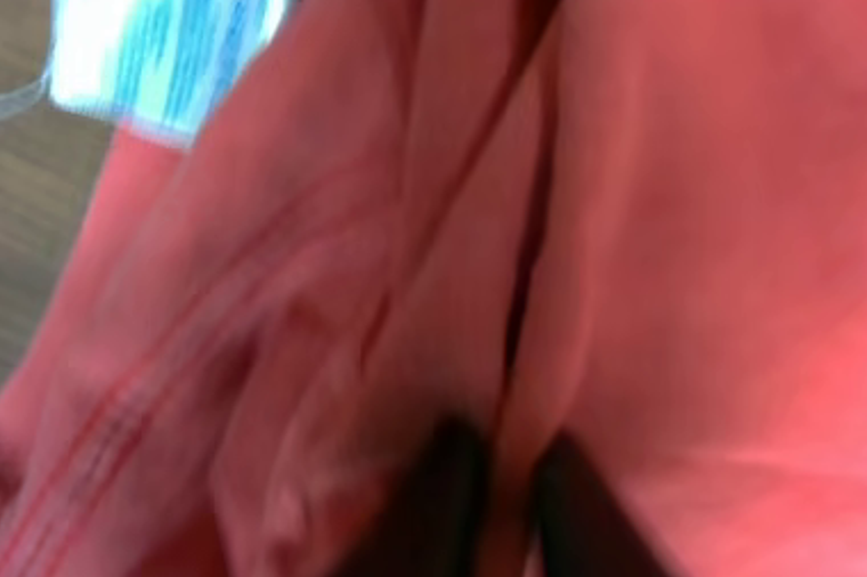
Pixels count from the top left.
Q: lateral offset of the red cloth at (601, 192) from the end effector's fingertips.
Right by 0.6 inches.

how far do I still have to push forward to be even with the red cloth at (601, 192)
Approx. 1.2 inches.

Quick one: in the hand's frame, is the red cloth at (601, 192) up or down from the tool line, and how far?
Up by 0.9 inches.

